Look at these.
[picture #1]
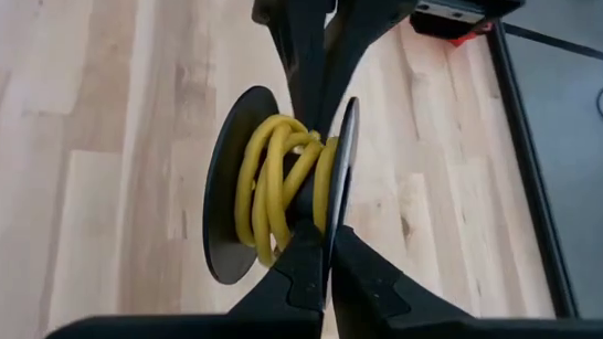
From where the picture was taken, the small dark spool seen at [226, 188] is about 12 centimeters away.
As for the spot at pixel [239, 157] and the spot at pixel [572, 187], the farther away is the spot at pixel [572, 187].
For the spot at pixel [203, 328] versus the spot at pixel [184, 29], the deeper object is the spot at pixel [184, 29].
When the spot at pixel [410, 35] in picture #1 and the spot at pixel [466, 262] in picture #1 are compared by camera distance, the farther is the spot at pixel [410, 35] in picture #1.
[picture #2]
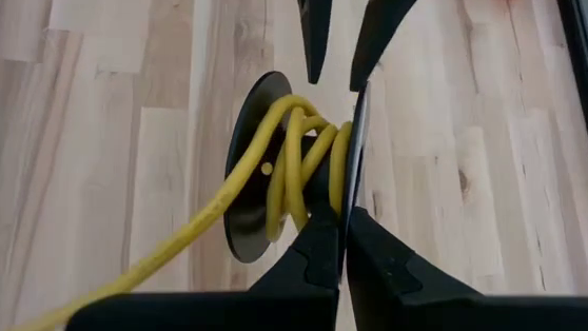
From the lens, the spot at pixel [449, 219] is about 39 centimeters away.
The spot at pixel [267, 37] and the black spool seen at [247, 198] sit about 31 centimeters from each other.
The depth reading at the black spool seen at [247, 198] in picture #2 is 12 centimeters.
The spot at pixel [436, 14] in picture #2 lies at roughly 45 centimeters from the camera.
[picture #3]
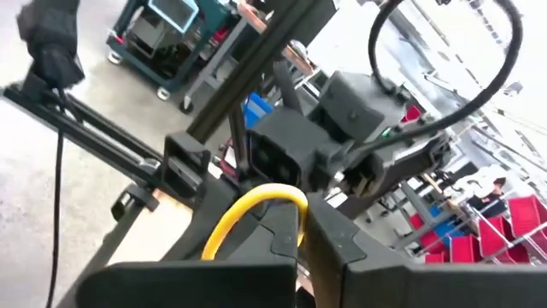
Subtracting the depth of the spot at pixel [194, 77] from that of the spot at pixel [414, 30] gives 215 centimeters.
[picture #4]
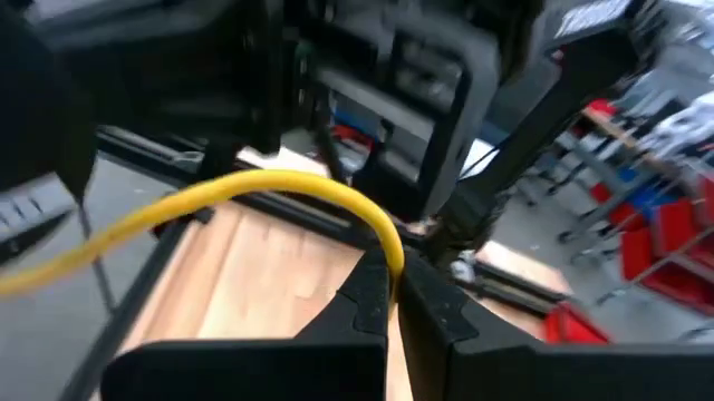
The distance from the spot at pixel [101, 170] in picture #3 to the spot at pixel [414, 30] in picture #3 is 530 centimeters.
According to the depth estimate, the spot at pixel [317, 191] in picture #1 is 11 centimeters from the camera.
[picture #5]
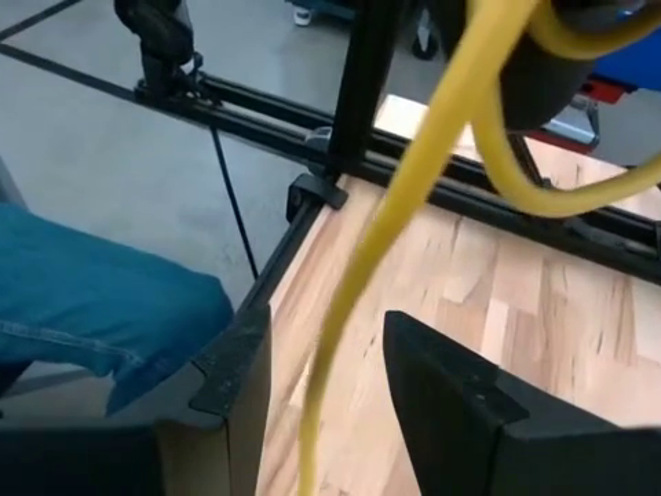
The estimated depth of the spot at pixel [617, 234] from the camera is 50 centimeters.
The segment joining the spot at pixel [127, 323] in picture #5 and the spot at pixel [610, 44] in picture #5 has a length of 51 centimeters.
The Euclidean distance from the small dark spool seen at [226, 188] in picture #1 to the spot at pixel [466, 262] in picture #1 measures 42 centimeters.
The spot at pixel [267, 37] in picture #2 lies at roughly 39 centimeters from the camera.
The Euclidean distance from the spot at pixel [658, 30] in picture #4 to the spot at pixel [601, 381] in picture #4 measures 45 centimeters.
